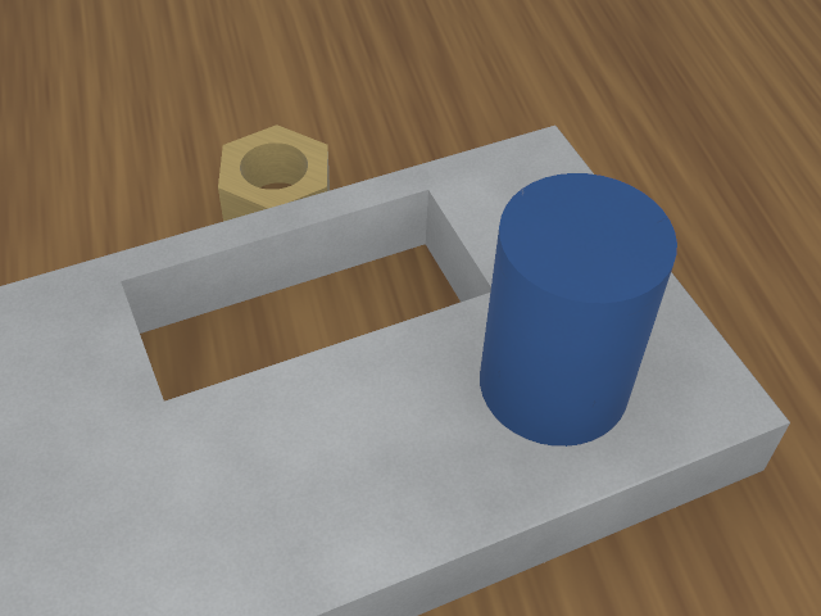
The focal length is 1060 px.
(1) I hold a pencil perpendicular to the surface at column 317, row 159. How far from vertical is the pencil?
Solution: roughly 0 deg
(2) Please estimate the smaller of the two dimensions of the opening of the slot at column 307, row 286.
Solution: roughly 4.2 centimetres
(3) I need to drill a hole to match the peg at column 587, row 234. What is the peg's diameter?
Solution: roughly 3.7 centimetres
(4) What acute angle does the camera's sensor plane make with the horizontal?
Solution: roughly 39 deg
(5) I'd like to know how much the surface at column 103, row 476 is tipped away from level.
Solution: roughly 0 deg
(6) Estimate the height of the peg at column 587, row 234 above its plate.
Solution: roughly 5.4 centimetres
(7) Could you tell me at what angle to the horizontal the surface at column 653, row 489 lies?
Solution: roughly 90 deg
